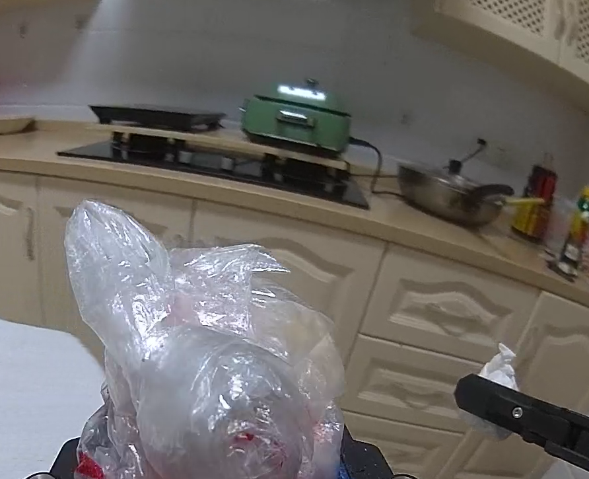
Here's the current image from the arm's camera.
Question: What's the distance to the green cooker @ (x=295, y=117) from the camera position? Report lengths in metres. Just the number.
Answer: 0.92

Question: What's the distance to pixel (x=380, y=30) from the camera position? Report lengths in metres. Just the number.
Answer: 1.21

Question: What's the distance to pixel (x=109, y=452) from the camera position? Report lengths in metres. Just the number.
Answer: 0.07

